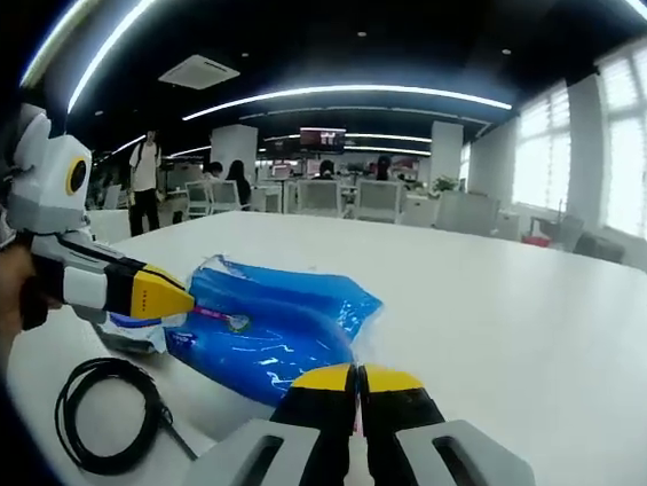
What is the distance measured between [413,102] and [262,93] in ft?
9.961

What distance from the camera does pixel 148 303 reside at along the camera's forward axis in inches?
4.60

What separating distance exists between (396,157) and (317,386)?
5.844m

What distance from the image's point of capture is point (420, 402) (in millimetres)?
66

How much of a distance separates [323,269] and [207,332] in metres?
0.325

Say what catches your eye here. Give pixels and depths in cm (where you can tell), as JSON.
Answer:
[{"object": "coiled black cable", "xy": [108, 413]}, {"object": "blue plastic pack", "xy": [265, 327], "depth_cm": 13.6}, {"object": "white desk", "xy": [514, 310], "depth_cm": 28.4}]

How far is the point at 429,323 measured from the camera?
0.273m

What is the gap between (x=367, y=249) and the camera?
58.5 centimetres

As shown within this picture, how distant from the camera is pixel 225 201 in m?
2.887

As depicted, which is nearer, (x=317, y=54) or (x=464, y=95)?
(x=317, y=54)

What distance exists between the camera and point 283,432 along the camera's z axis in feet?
0.176

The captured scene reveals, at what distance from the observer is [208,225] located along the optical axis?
0.832 m

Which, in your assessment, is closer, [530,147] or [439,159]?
[530,147]

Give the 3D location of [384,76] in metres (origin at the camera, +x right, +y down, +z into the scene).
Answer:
(0.873, -2.707, 3.145)

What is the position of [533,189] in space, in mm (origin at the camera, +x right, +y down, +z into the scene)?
(3130, -888, 2599)

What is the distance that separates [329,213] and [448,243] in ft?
6.365

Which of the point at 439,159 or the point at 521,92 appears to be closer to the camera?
the point at 521,92

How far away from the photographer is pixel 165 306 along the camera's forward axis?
0.417 feet
